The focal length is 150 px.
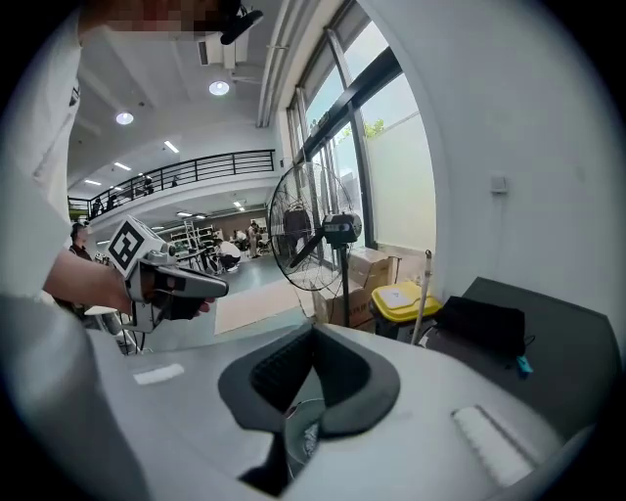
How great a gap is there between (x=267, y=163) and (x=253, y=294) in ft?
13.55

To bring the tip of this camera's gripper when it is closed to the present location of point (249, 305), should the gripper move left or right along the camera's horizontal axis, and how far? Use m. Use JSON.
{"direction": "left", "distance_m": 0.895}

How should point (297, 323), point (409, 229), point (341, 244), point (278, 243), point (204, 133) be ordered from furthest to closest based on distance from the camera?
point (204, 133) → point (297, 323) → point (409, 229) → point (341, 244) → point (278, 243)

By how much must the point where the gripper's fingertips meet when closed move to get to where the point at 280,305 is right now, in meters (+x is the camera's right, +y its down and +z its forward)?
(-0.430, 0.667, 1.816)

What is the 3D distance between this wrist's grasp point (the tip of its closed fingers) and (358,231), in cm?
72.6

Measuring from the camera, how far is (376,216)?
5.390 ft

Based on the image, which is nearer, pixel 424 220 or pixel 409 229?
pixel 424 220

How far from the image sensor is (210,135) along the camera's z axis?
344.6 centimetres

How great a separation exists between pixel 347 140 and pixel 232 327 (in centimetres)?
282.4

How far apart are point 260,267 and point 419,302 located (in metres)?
3.53

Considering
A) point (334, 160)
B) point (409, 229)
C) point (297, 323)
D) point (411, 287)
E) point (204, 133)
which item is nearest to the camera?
point (411, 287)

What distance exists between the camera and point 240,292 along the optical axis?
243.1cm

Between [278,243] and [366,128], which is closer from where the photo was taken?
[278,243]

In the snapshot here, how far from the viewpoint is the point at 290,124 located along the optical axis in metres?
3.34

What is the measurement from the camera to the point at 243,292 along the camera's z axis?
241.8 centimetres

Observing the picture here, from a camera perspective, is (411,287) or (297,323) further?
(297,323)

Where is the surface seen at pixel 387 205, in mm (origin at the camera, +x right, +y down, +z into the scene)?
(800, -496, 1440)

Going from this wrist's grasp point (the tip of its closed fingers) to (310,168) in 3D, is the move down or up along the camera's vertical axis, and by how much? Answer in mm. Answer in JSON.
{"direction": "up", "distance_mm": 519}

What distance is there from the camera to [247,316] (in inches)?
68.02

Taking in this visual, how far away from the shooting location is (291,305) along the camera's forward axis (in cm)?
190.3

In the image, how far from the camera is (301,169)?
0.71 meters

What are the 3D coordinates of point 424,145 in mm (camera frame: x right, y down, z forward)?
(917, -876, 880)

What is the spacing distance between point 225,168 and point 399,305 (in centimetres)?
535.0

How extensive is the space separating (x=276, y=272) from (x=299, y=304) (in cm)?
147.5

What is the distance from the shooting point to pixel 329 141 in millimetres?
2109

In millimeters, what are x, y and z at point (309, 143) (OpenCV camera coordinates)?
(-56, -2118, 2496)

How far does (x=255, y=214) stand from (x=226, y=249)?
3.18 m
